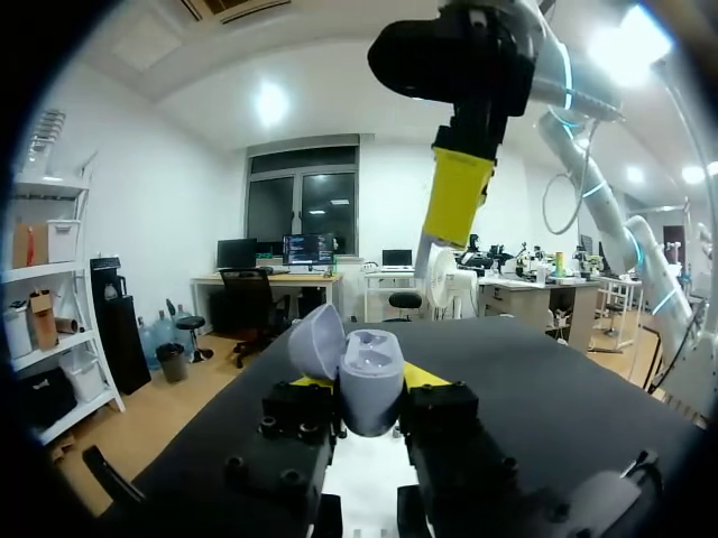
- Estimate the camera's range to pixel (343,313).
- About 2691 mm from the camera.
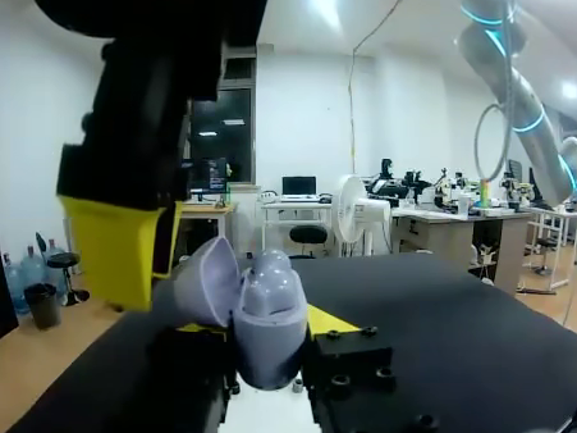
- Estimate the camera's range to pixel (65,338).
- About 1134 mm from the camera.
